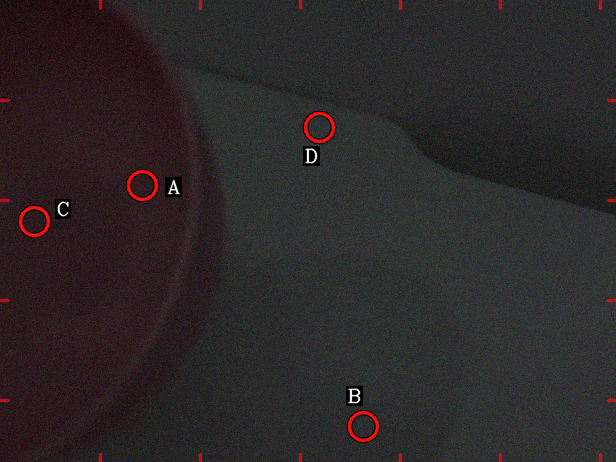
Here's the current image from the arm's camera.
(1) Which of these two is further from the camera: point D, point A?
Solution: point D
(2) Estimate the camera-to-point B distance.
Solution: I'd say 33.4 cm.
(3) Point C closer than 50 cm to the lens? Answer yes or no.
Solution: yes
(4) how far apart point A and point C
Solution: Roughly 4.2 cm.
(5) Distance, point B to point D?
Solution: Approximately 20.0 cm.
